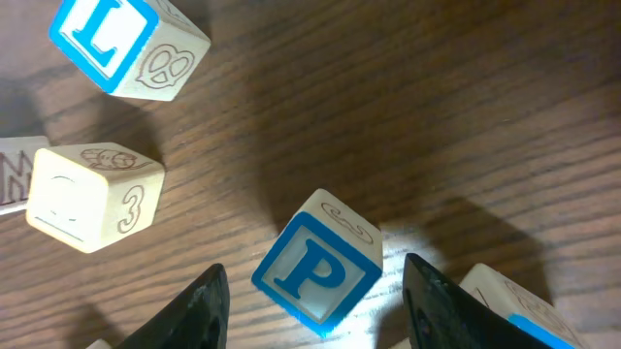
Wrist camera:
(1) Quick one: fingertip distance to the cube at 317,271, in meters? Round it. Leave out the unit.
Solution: 0.01
